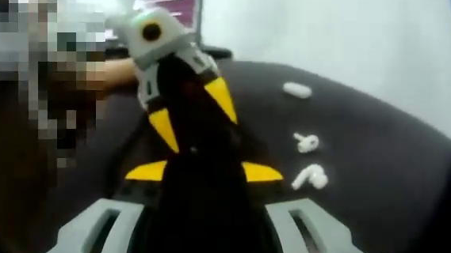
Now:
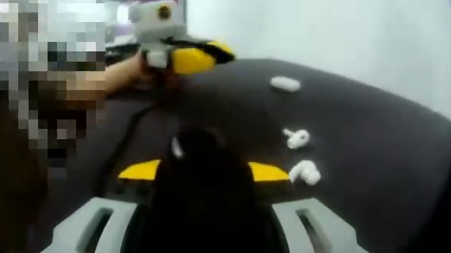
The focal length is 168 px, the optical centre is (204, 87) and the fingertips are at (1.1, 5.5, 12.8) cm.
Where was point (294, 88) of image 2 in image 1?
[305, 95]
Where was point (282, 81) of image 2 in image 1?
[294, 87]
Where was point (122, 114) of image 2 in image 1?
[132, 110]
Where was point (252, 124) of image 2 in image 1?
[263, 126]
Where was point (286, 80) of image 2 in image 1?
[298, 86]
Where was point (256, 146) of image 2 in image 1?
[265, 149]
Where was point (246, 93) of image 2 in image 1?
[258, 97]
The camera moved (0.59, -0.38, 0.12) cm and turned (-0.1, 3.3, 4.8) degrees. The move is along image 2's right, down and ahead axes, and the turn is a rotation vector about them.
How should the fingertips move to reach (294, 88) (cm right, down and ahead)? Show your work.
Match in image 1: (305, 95)
Lens distortion: too large to triangulate
Depth by eye ≈ 29.6 cm
Right of the camera ≈ 17.6 cm
Down from the camera ≈ 0.3 cm
From the fingertips = (right, down, depth) - fingertips = (17.6, 0.3, 29.6) - (1.1, 5.5, 12.8) = (16.5, -5.2, 16.8) cm
Would closing now pinch that exact spot? no
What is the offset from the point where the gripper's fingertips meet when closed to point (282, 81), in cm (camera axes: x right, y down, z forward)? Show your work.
Match in image 1: (294, 87)
Lens distortion: too large to triangulate
Depth by eye ≈ 31.9 cm
Right of the camera ≈ 16.0 cm
Down from the camera ≈ -1.4 cm
From the fingertips = (right, down, depth) - fingertips = (16.0, -1.4, 31.9) - (1.1, 5.5, 12.8) = (14.9, -6.9, 19.1) cm
Would closing now pinch that exact spot? no
